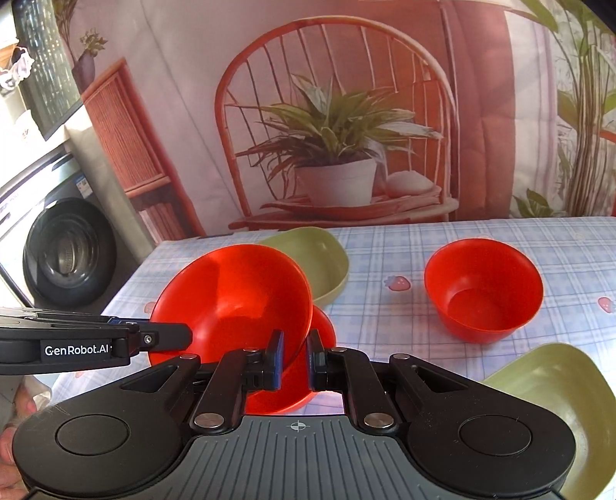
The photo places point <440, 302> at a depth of 25.6 cm.
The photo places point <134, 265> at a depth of 138.1 cm.
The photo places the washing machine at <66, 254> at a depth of 104.0 cm.
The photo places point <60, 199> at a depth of 92.5 cm.
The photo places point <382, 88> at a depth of 36.2 cm.
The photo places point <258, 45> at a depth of 34.9 cm.
